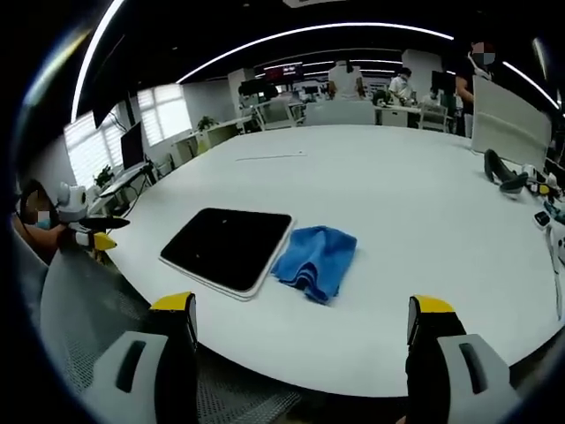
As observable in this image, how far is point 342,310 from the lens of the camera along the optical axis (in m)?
0.174

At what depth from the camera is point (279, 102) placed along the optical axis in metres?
1.993

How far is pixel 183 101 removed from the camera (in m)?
3.548

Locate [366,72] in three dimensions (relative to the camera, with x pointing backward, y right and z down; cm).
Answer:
(-326.9, 183.2, -346.9)

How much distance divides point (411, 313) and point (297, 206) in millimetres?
288

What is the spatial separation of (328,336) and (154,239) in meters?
0.411

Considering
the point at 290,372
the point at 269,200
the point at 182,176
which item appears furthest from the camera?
the point at 182,176

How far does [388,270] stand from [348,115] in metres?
1.187

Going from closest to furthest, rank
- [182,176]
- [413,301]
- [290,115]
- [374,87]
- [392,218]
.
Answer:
[413,301] < [392,218] < [182,176] < [290,115] < [374,87]

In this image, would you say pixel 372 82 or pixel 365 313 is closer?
pixel 365 313

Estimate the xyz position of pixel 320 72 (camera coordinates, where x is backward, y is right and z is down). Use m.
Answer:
(-3.748, 0.757, -3.693)

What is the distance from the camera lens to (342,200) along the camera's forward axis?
0.348 m

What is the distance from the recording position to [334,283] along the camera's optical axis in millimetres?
194

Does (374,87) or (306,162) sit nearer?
(306,162)

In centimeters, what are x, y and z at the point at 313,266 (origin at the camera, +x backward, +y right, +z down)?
(-19.2, 2.4, 5.5)

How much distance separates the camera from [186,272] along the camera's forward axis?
0.802ft

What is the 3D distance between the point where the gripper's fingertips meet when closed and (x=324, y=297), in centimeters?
6.6

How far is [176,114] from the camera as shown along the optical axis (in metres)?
3.529

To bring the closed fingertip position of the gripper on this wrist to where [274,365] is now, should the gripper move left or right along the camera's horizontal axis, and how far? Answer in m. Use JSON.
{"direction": "left", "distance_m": 0.028}

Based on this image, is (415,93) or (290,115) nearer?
(290,115)

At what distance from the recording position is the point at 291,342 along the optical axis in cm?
15.3

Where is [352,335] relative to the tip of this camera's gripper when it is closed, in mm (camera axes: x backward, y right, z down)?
(-20, 49, 63)

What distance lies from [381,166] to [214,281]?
48.1cm

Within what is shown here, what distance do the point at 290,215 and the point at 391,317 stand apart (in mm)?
228

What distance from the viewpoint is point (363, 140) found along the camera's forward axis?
28.30 inches

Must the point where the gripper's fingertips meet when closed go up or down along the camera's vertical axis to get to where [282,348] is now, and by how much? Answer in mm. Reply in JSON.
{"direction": "down", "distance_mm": 76}

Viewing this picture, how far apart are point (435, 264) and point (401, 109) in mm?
3141
